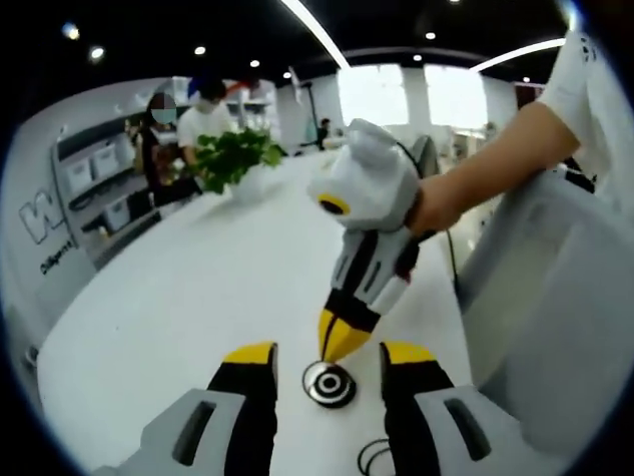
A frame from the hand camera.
What's the length of the vector from the point at (274,91) to the point at (408,296) (centimetres)? The distance of the point at (274,91) from the point at (408,296) is about 491 cm.
Guess how far the point at (217,288) is from the lens. Answer in centimetres. Along the camera's viewing axis, the point at (217,288) is 34 cm out.
Tell me the distance between the camera and the point at (274,91). Answer in centimetres. The point at (274,91) is at a depth of 378 cm.
Is the point at (284,135) less than 850 cm out from the lens? Yes or no? yes
What's the z-distance of the point at (298,314) from the camera (centimetres)? From where the picture was taken, the point at (298,314) is about 27 cm away.
How much farther from the viewer is the point at (232,103) than the point at (148,195) (centimetres)? The front-to-back separation from the point at (148,195) back to the point at (232,103) is 91 cm.
From this vantage point, how far off is the point at (408,296) (centimetres)? The point at (408,296) appears at a camera distance of 26 cm.
How far is the point at (232,103) to the point at (298,314) (centimetres)? A string stretched from the point at (232,103) to the point at (298,314) would measure 340 cm.
